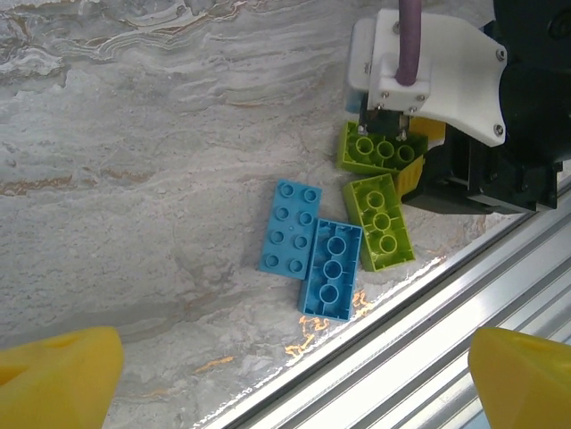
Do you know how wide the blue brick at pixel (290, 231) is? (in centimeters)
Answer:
3.1 centimeters.
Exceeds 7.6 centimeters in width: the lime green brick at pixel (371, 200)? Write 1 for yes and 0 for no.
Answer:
0
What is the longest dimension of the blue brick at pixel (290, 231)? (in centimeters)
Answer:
6.2 centimeters.
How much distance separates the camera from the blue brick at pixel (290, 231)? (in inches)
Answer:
9.3 inches.
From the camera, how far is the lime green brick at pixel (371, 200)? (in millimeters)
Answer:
253 millimeters.
